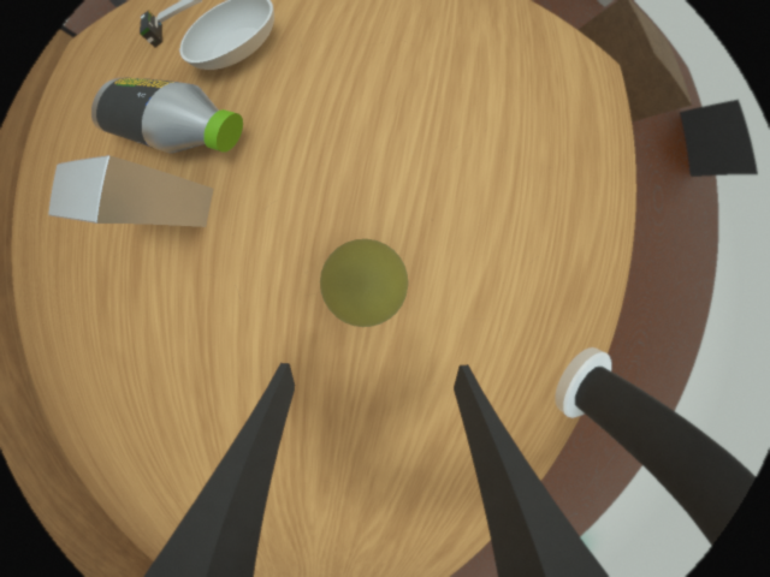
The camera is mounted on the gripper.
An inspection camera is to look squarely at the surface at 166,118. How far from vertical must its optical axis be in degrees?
29
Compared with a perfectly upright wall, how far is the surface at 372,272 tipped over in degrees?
68
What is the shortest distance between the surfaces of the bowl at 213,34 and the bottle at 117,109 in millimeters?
20
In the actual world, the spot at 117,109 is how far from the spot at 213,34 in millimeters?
120
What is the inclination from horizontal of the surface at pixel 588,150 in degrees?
0
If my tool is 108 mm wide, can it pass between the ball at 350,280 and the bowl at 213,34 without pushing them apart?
Yes
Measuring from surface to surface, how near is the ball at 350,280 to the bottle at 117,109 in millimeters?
111
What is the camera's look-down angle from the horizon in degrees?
78
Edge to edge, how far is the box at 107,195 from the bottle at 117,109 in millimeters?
23
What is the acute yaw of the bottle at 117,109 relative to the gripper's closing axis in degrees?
25
